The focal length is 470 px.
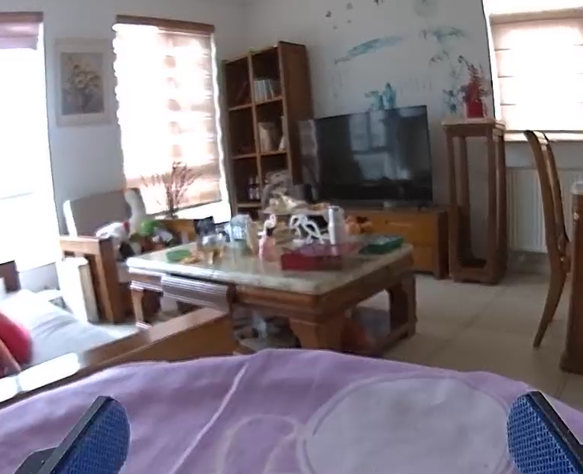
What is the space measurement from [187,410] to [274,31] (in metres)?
4.705

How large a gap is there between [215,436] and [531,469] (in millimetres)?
274

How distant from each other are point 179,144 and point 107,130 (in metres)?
0.741

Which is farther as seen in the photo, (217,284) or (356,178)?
(356,178)

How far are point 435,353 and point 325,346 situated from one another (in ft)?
1.994

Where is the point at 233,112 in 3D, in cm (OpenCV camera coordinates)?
(-57.2, -122.2, 452.9)

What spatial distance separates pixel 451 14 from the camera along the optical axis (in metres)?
3.364

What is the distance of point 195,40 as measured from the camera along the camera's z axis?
4299 mm

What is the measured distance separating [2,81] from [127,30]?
125.5 cm

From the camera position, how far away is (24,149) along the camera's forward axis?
122.16 inches

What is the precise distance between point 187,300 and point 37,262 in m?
1.680

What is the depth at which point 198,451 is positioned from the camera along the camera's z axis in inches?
11.85

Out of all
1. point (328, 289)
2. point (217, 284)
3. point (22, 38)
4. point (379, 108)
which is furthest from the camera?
point (379, 108)

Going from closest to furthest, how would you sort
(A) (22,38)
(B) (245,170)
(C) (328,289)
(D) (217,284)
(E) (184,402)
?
(E) (184,402) → (C) (328,289) → (D) (217,284) → (A) (22,38) → (B) (245,170)

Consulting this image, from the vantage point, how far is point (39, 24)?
314.7 centimetres

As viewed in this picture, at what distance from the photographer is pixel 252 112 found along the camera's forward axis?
4411 mm

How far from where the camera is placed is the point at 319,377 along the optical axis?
0.392 m

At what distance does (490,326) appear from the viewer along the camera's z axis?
2.309 metres

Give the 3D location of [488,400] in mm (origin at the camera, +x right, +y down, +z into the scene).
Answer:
(148, 121, 318)

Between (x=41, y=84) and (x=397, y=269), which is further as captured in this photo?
(x=41, y=84)

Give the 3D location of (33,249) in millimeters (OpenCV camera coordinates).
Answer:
(-1924, 61, 3159)

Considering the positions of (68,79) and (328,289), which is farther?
(68,79)

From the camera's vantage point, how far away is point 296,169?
4.213 metres
